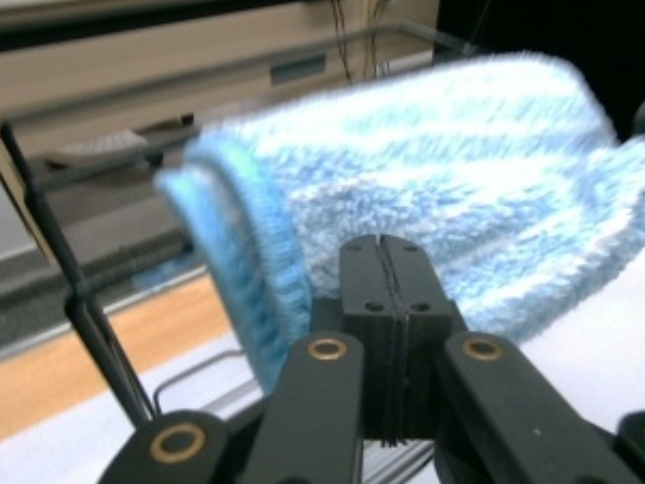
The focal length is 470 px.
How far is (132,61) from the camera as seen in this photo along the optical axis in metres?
1.231

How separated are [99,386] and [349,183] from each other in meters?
0.380

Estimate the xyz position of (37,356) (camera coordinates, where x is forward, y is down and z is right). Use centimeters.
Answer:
(43.0, 10.5, -26.3)

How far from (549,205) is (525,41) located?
148.8 cm

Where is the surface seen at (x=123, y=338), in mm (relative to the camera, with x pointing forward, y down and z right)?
(442, 92, -188)

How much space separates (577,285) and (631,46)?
1.362 metres

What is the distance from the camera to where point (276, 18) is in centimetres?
139.0

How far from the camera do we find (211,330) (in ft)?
1.473

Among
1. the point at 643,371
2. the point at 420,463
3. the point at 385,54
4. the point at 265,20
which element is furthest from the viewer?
the point at 385,54

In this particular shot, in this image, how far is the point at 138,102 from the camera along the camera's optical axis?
4.254 ft

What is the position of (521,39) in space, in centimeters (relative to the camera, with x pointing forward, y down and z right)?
(139.8, -61.0, 59.9)

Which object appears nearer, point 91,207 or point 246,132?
point 246,132

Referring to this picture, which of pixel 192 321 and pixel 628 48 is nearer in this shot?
pixel 192 321

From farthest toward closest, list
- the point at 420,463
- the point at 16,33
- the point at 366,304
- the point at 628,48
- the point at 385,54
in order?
the point at 385,54 → the point at 628,48 → the point at 16,33 → the point at 420,463 → the point at 366,304

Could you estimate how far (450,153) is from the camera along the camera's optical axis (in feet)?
0.437

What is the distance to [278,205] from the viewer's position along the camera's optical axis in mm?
99

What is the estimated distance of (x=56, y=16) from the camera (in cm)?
82.0

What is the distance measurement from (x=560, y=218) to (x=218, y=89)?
1404 millimetres

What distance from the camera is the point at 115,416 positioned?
0.364 m

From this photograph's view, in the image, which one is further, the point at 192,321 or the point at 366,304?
the point at 192,321

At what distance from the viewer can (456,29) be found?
1.440m

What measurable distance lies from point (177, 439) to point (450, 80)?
14.4 centimetres

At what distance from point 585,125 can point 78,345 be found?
0.447 m
